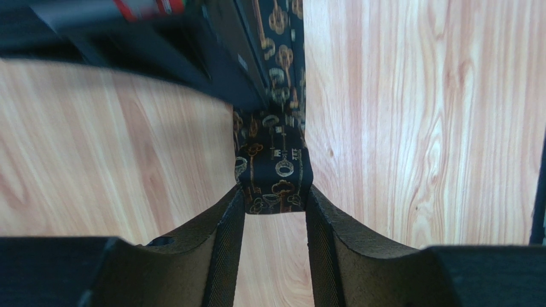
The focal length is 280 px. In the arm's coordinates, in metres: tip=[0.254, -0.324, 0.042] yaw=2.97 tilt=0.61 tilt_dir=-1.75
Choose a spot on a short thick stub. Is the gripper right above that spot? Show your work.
Short thick stub: at (276, 172)
Going straight down, the gripper lands at: (275, 191)
Gap right in the image ≈ -0.001 m
Gap up in the image ≈ 0.015 m
Image right, in the arm's axes = (cos(yaw), sin(yaw)) = (cos(2.97), sin(2.97)) = (-0.985, 0.171)
Image up, in the arm's axes = (-sin(yaw), cos(yaw)) = (-0.171, -0.985)
Move = gap right × image right + gap up × image up = -0.001 × (-0.985, 0.171) + 0.015 × (-0.171, -0.985) = (-0.002, -0.015) m
New position = tip + move = (0.254, -0.324) + (-0.002, -0.015) = (0.252, -0.339) m
Length of the move = √((-0.002)² + (-0.015)²) = 0.015 m
Lined up (within 0.02 m)? 0.015 < 0.02, so yes
